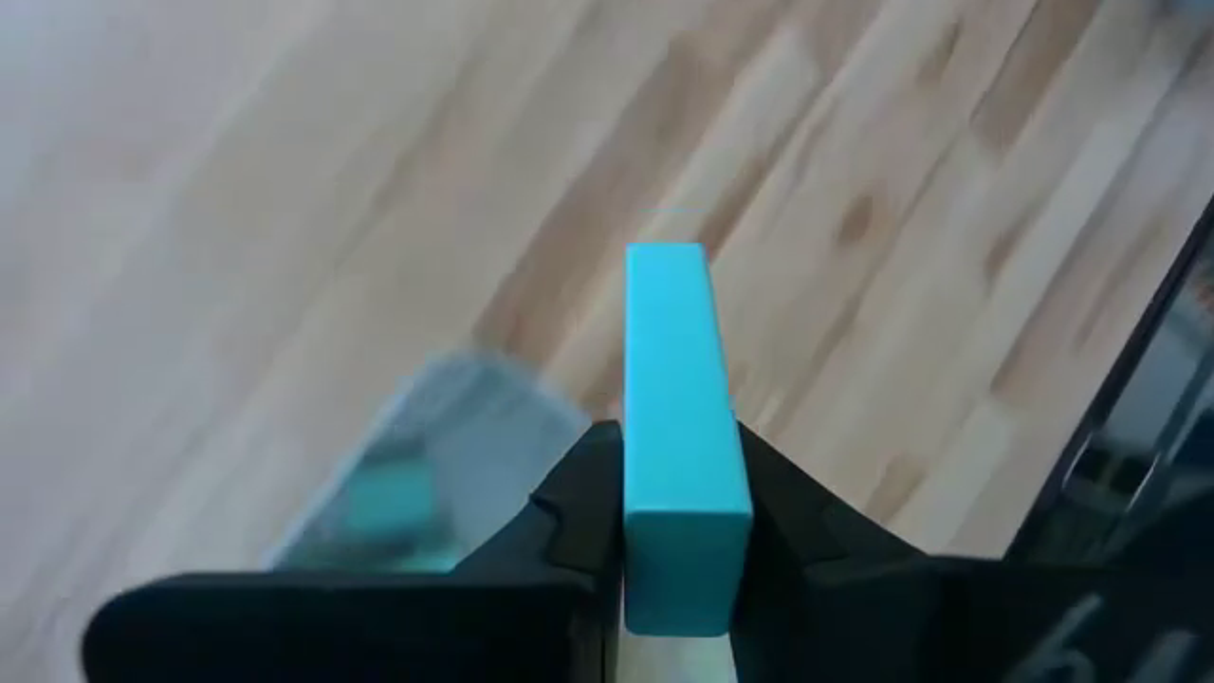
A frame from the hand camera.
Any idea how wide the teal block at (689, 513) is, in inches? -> Around 0.6 inches, I'd say.
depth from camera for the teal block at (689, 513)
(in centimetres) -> The depth is 7.2 centimetres.
